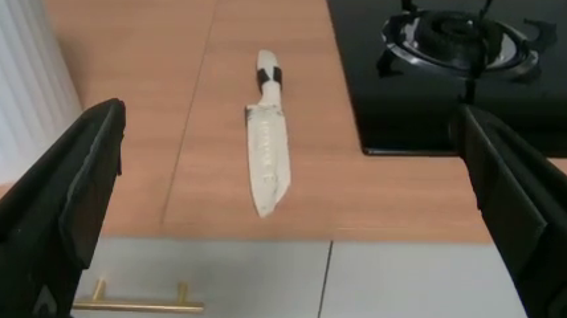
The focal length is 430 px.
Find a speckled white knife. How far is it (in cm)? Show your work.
Position in the image: (268, 147)
Edge pixels: (247, 134), (287, 131)
Apparent span = √((287 − 247)² + (134 − 131)²) = 40 px
Real span ≈ 4.2 cm
Distance = focal length × real span ÷ apparent span = 430 × 4.2 ÷ 40 = 45.1 cm
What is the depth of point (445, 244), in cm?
39.3
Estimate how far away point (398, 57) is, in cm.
58.9
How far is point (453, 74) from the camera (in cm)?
55.6
